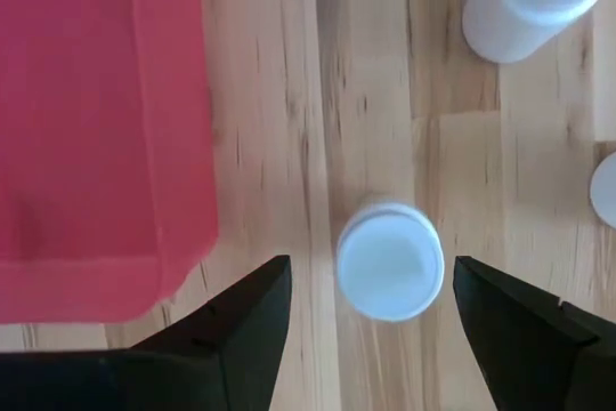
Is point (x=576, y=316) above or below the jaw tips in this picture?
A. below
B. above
A
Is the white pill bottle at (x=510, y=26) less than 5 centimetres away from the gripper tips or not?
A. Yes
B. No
B
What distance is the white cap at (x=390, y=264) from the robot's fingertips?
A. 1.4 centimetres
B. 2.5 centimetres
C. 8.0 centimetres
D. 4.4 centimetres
A
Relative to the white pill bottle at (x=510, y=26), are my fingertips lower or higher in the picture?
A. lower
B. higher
A
